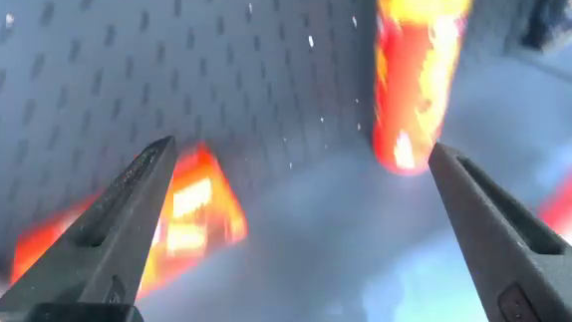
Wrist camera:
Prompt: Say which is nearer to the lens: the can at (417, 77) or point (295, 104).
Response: can at (417, 77)

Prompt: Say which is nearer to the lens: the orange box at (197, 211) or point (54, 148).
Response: point (54, 148)

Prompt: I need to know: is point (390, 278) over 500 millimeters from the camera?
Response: no

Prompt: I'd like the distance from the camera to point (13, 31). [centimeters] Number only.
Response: 18.6

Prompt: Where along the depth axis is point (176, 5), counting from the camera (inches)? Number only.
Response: 8.8

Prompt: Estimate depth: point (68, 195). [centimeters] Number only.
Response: 26.5

